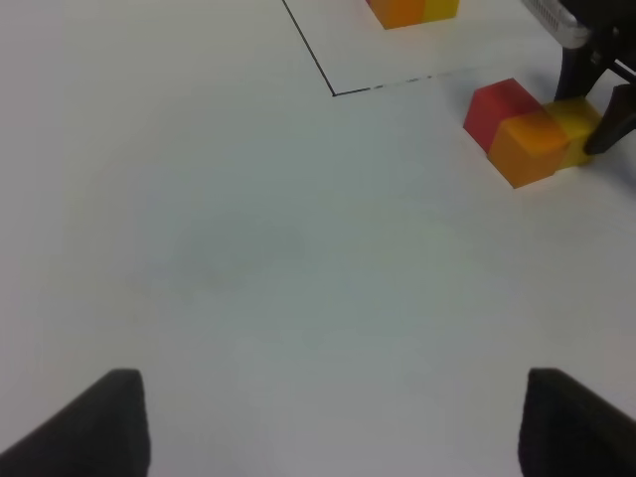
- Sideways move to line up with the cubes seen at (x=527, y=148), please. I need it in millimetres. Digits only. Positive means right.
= 148
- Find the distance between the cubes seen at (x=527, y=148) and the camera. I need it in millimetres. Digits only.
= 446
